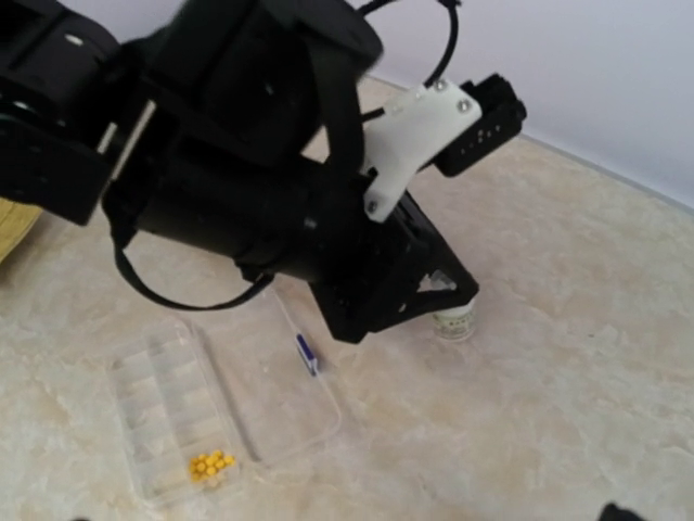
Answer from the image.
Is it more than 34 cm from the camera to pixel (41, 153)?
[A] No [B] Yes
A
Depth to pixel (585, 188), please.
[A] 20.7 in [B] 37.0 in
A
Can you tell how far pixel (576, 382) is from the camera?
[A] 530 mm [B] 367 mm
B
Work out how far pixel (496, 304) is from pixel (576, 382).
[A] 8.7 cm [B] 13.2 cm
A
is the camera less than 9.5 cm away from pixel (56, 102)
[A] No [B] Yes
A
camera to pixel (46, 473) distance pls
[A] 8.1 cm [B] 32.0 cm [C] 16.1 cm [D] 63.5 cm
B
